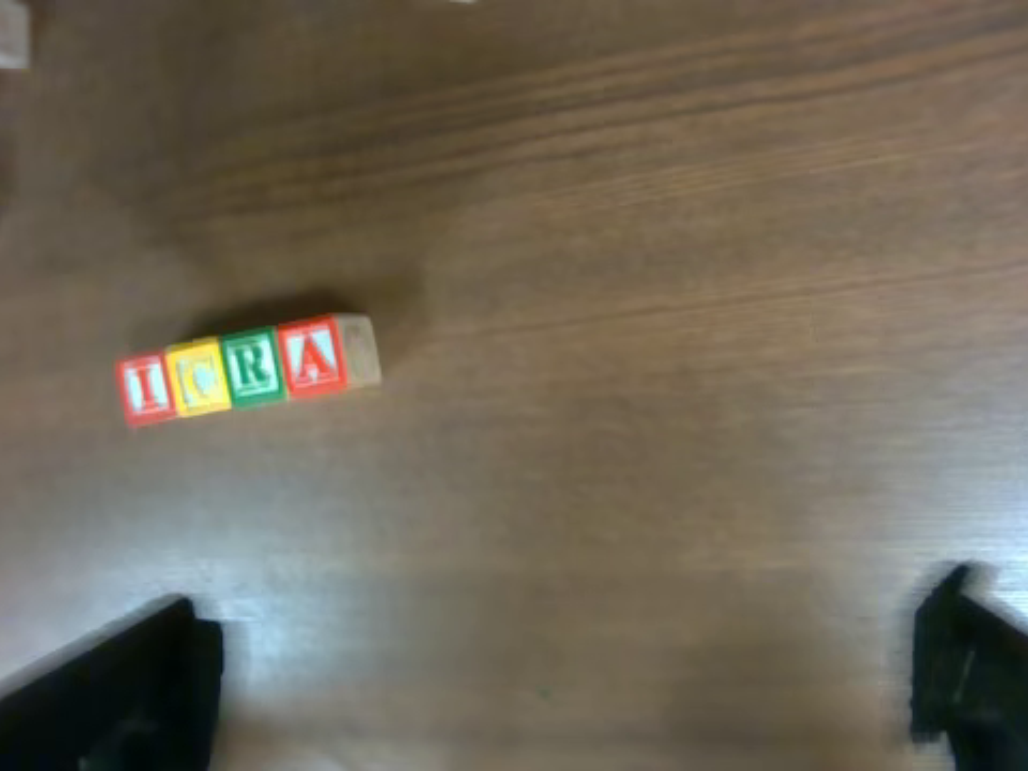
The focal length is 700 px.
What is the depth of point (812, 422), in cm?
27.1
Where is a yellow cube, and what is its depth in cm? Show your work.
Pixel: (195, 365)
Opposite edges: (190, 344), (204, 411)
Apparent size = √((204 - 190)² + (411 - 344)²) = 68 px
Actual size ≈ 3.1 cm
Distance = focal length · actual size / apparent size = 700 · 3.1 / 68 = 31.9 cm
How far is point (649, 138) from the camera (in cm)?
27.7
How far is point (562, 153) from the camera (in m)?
0.287
